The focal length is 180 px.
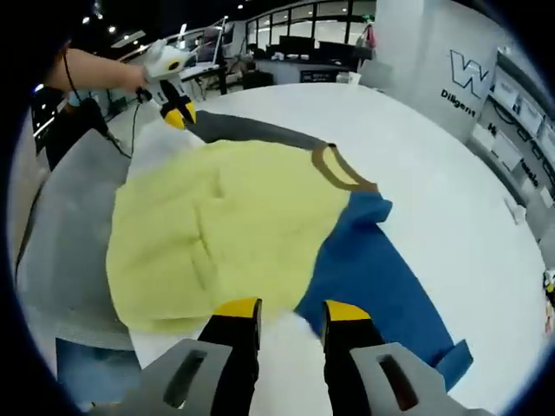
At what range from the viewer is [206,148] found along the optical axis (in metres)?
0.328

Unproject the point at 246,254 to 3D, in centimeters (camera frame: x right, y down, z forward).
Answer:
(-4.5, 4.2, 19.6)

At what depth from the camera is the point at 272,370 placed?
12.3 centimetres

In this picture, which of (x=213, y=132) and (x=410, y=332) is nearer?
(x=410, y=332)

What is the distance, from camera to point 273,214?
231 mm

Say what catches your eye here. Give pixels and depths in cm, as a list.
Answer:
- grey sleeve [251,131]: 36.7 cm

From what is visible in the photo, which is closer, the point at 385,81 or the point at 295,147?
the point at 295,147

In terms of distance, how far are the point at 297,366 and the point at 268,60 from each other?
3.014 m

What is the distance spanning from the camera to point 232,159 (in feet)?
0.988

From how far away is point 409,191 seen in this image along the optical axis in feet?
0.887

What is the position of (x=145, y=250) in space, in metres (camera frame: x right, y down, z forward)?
(-0.191, 0.045, 0.189)

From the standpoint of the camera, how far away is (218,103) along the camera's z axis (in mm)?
518

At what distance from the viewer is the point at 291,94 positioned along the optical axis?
0.573m

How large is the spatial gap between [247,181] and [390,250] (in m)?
0.220

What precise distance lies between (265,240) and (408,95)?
2.679 metres

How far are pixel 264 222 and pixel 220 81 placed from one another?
92.8 centimetres

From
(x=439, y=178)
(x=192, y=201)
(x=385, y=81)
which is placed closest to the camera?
(x=192, y=201)

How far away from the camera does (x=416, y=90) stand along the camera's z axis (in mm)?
1527
